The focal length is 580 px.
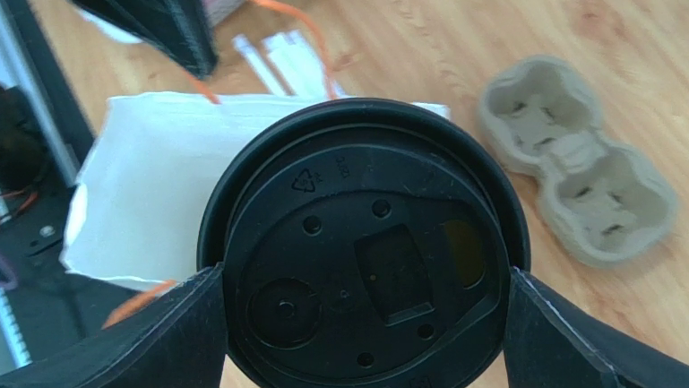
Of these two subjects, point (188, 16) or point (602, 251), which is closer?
point (188, 16)

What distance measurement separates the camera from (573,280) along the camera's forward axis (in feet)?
1.855

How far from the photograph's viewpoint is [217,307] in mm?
137

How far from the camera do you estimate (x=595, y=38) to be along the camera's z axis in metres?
0.644

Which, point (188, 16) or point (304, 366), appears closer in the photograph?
point (304, 366)

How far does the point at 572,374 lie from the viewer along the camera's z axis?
0.091 m

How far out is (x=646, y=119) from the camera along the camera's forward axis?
609 millimetres

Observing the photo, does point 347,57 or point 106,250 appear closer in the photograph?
point 106,250

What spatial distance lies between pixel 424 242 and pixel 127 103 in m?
0.290

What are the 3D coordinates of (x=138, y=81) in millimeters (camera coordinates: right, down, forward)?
(-238, -129, 681)

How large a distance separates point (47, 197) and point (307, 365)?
58.5 centimetres

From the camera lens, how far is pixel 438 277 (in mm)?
141

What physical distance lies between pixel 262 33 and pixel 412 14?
0.577ft

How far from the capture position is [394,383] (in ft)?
0.475

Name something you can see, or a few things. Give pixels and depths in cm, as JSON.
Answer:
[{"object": "round black lid", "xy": [367, 275], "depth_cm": 14.2}]

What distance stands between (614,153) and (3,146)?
57.6cm

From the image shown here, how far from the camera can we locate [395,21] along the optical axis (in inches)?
26.55

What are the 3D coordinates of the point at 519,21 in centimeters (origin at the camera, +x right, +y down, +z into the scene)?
(20.1, -19.7, 66.0)
